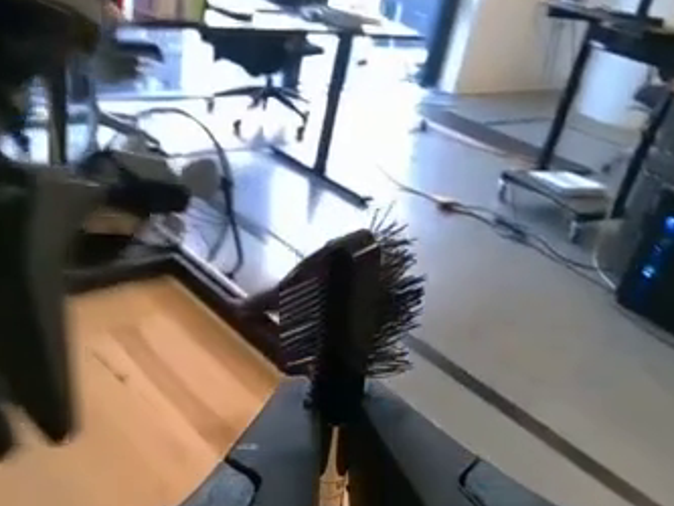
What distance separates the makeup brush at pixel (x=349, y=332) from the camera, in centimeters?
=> Approx. 9.4 centimeters
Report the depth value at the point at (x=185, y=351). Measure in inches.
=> Approx. 19.8 inches
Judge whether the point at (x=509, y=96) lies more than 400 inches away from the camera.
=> No
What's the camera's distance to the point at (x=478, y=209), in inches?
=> Approx. 138.8 inches
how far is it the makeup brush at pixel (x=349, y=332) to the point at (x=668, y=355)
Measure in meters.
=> Approx. 2.814 meters
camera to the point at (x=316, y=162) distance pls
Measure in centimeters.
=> Approx. 349.4 centimeters
